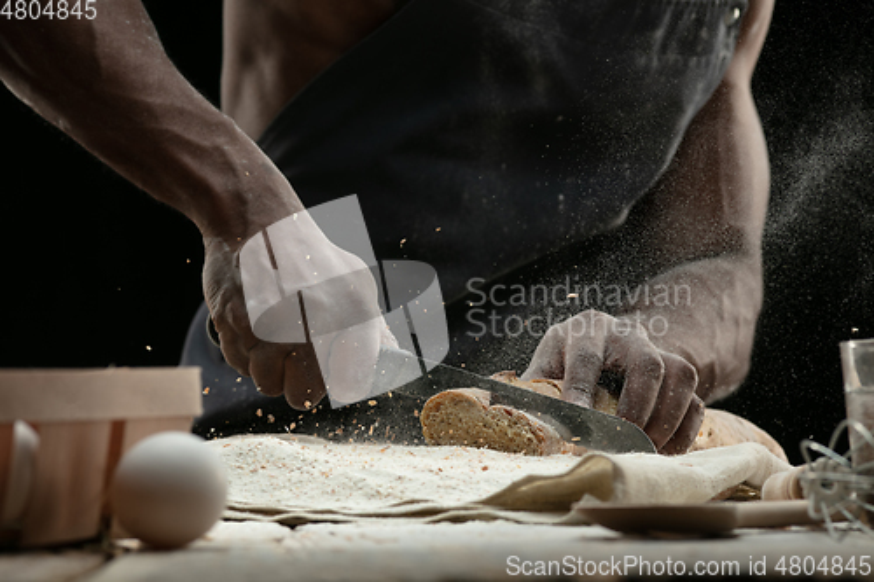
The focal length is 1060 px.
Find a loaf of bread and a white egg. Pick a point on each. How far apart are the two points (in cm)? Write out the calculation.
Loaf of bread: at (542, 436), depth ≈ 87.1 cm
White egg: at (168, 490), depth ≈ 48.5 cm
Offset across the image ≈ 21.1 cm
Depth offset = 87.1 − 48.5 = 38.6 cm
Total distance = √(offset across the image² + depth offset²) = √(21.1² + 38.6²) = 44.0 cm
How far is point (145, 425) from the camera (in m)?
0.51
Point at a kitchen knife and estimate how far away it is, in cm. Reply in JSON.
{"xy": [532, 402], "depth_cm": 86.7}
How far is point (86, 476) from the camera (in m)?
0.49
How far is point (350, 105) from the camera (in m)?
1.22
